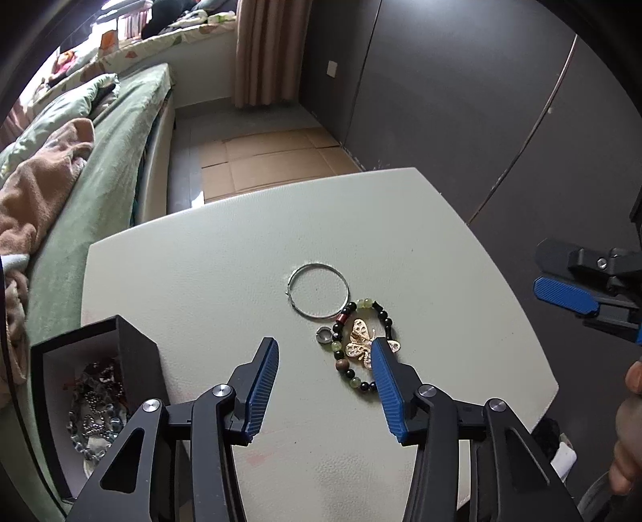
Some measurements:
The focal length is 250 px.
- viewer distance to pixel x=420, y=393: 7.3 cm.
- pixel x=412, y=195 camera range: 28.2 cm.
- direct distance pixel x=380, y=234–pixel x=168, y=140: 107.1 cm.
